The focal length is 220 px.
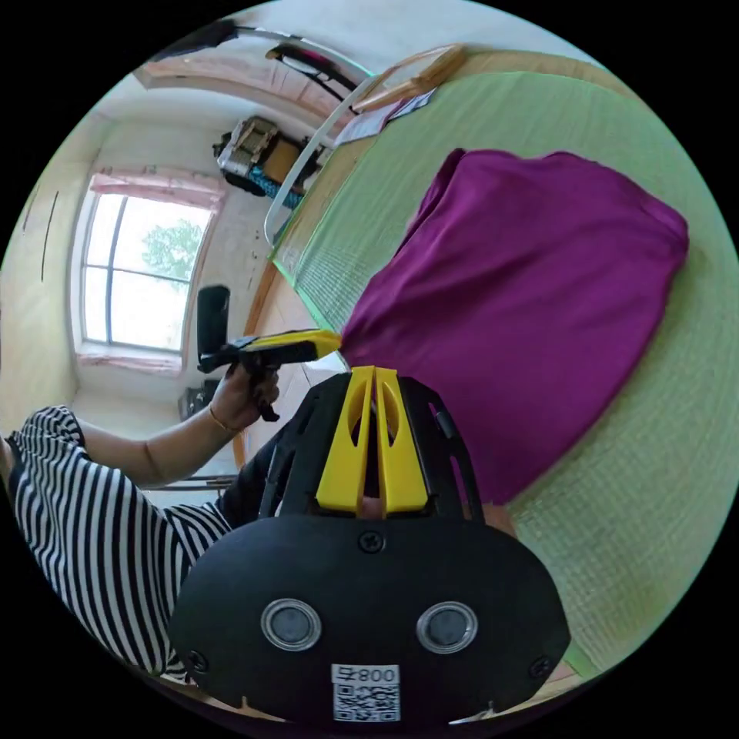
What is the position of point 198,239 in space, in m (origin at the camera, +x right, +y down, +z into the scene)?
(-2.694, -2.118, 2.281)

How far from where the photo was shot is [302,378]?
210.5cm

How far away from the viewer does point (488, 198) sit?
0.192 metres

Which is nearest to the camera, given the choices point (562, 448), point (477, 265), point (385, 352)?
point (562, 448)

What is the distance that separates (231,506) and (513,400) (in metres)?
0.576

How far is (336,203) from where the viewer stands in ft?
1.723

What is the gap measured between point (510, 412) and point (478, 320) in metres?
0.105

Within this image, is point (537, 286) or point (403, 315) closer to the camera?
point (537, 286)

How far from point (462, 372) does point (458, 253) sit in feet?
0.488

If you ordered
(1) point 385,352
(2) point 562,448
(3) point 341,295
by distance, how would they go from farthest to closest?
(3) point 341,295, (1) point 385,352, (2) point 562,448

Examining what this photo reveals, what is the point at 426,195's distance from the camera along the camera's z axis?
0.280m

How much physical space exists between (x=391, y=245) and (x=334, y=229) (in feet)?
0.867

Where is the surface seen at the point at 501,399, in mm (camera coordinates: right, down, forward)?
(129, 22, 194)

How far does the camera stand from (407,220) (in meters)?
0.326

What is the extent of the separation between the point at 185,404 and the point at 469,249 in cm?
530.2

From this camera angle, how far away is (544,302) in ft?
0.558

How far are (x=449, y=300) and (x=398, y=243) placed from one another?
0.175 meters

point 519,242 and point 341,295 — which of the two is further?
point 341,295

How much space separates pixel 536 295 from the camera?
0.176 metres

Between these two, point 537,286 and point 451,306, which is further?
point 451,306

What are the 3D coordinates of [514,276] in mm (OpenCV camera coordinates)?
(155, -109, 192)

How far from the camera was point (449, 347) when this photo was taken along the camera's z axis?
0.241 metres

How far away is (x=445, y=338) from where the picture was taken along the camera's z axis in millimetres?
245
